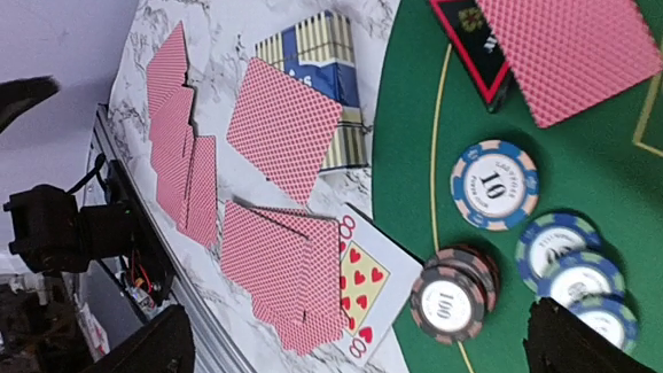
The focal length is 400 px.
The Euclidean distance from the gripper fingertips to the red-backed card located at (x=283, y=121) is 157 mm.
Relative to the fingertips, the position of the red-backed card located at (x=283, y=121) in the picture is higher.
